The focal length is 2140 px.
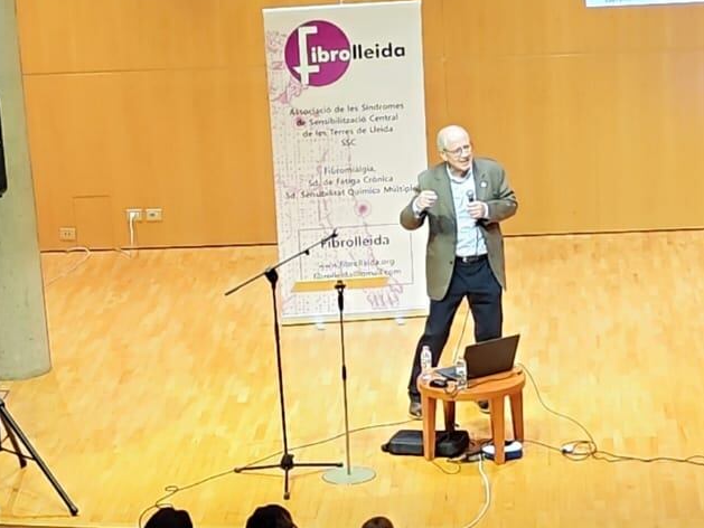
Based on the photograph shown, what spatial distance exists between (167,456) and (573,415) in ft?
6.81

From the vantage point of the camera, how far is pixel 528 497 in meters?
9.74

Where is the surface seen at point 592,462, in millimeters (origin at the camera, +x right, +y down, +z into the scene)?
(1134, 940, 10177)

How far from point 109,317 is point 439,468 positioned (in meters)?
3.75

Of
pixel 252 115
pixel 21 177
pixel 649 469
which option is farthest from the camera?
pixel 252 115

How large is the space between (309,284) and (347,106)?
3.99 ft

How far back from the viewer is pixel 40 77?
1482cm

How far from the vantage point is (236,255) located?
14761mm

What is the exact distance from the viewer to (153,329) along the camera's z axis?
13.0m

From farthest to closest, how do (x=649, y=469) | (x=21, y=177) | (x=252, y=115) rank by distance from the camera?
(x=252, y=115)
(x=21, y=177)
(x=649, y=469)

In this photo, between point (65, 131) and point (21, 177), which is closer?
point (21, 177)

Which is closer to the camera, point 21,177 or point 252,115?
point 21,177

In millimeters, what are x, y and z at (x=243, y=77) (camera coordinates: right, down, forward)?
(-751, -1285, 14775)

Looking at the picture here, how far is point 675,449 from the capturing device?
10299mm

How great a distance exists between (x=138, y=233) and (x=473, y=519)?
608 cm

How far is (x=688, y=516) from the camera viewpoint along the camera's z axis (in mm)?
9395

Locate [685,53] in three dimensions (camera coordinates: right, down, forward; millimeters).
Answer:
(2244, -1421, 14664)

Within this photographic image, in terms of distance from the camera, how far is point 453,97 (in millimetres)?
14781

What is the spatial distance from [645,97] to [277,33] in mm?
3630

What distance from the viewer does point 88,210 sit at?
15.1m

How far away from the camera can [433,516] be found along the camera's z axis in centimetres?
957

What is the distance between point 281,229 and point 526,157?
2977 mm
